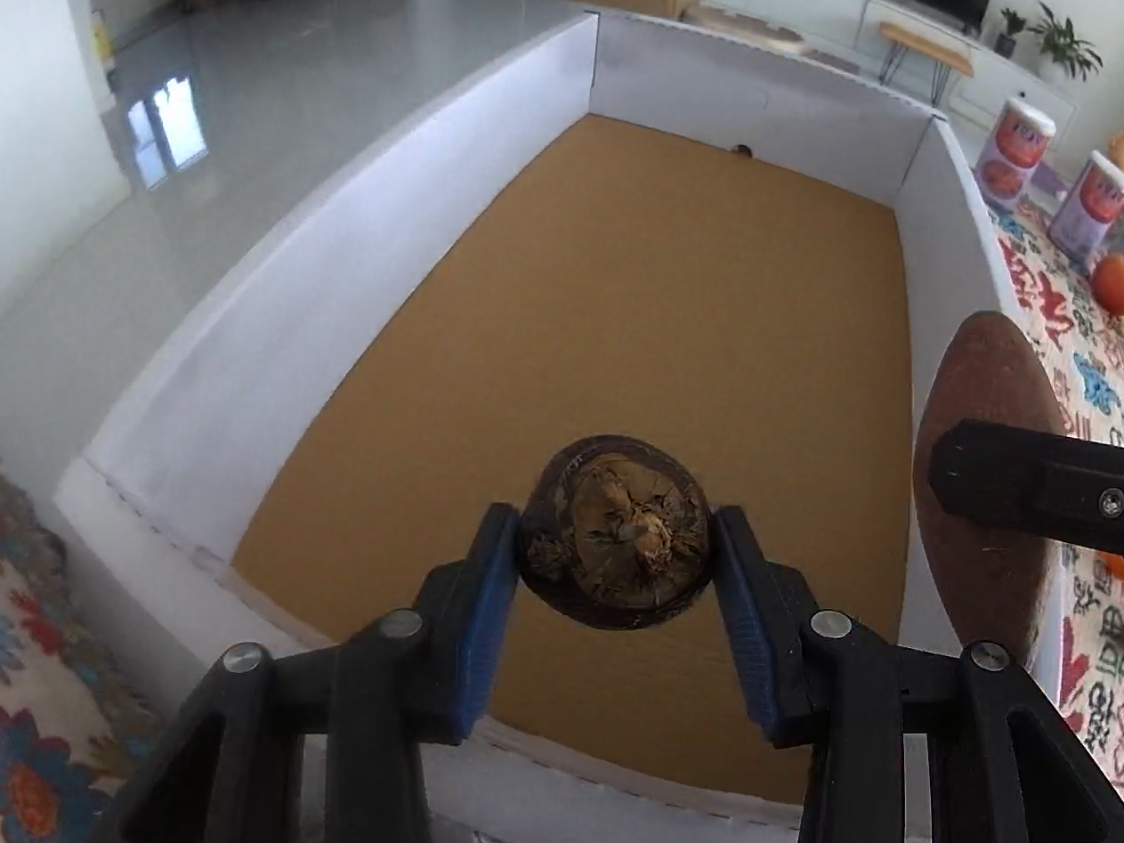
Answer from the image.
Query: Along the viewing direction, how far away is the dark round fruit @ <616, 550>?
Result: The dark round fruit @ <616, 550> sits about 0.094m away.
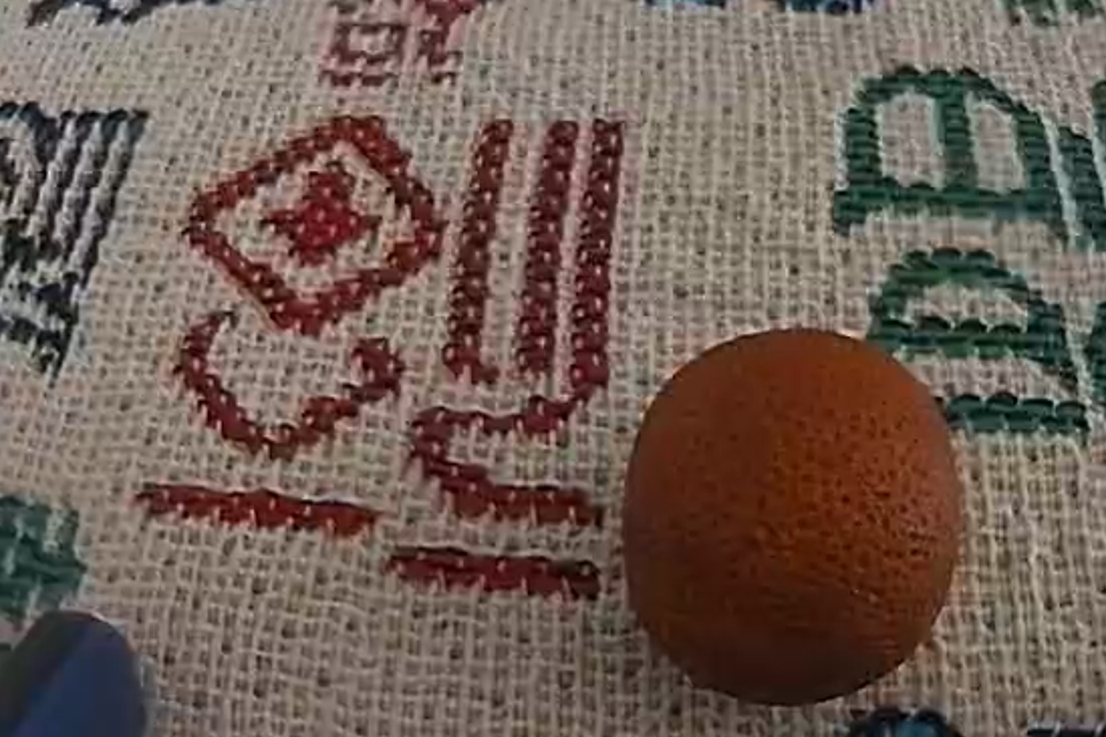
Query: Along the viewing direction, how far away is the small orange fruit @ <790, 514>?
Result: The small orange fruit @ <790, 514> sits about 0.095m away.
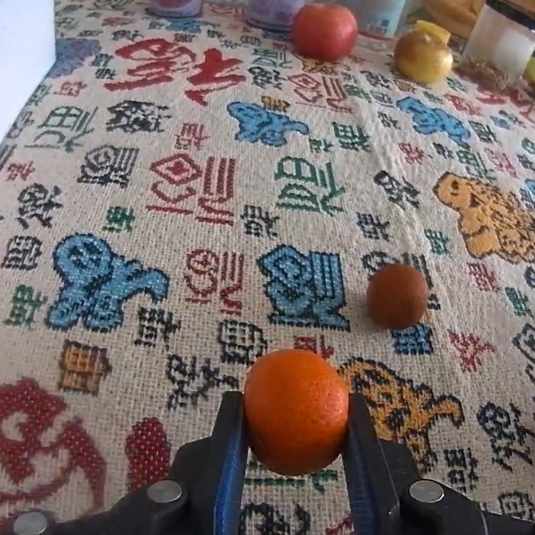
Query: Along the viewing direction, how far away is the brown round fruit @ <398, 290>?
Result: The brown round fruit @ <398, 290> sits about 0.203m away.
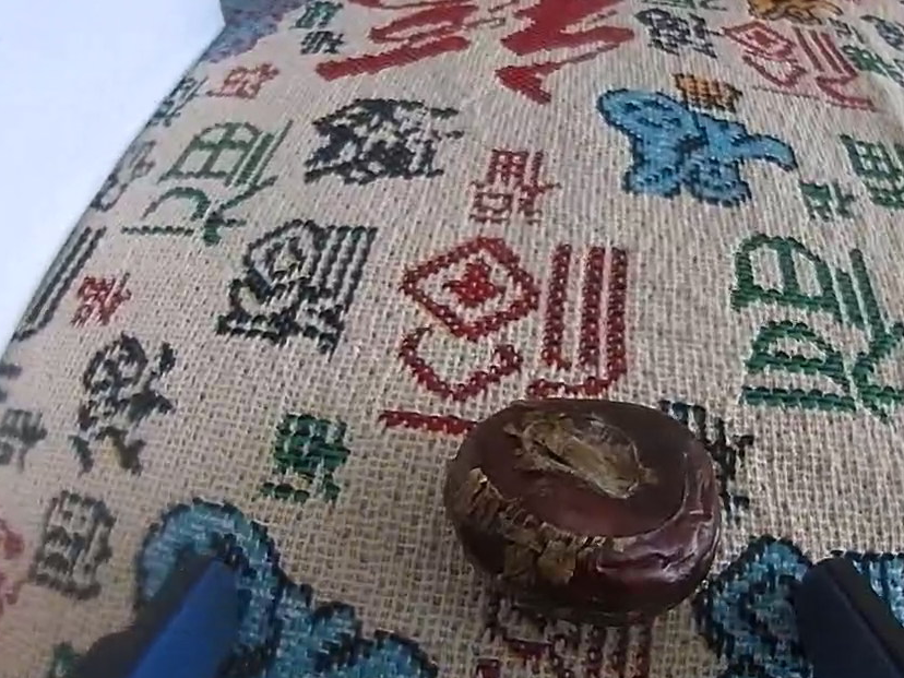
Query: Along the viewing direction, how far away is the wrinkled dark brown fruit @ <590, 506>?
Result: The wrinkled dark brown fruit @ <590, 506> sits about 0.095m away.
